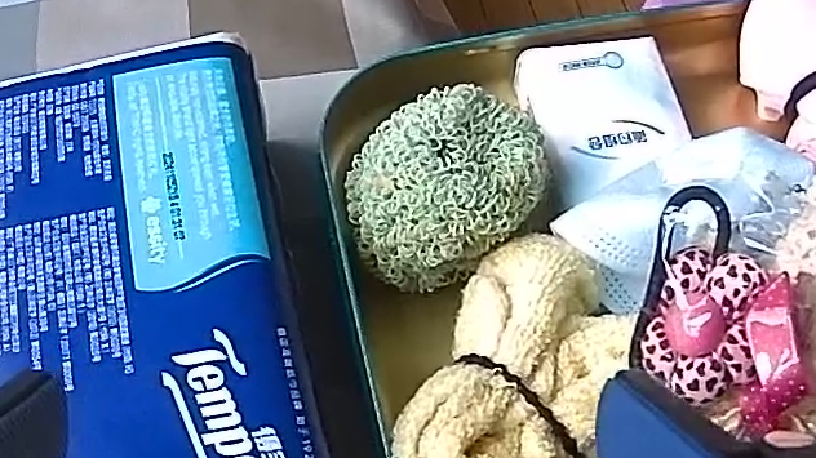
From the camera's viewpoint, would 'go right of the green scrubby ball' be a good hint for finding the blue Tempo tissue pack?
no
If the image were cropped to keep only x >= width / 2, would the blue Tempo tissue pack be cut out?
yes
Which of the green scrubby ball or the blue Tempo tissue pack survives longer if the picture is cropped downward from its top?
the blue Tempo tissue pack
